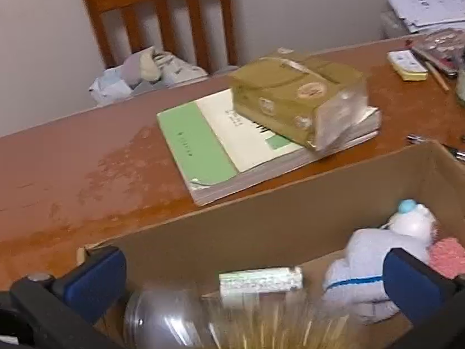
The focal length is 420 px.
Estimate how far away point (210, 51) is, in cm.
114.1
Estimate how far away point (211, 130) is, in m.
0.500
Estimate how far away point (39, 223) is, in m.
0.437
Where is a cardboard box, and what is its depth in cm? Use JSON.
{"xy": [304, 98], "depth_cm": 42.2}
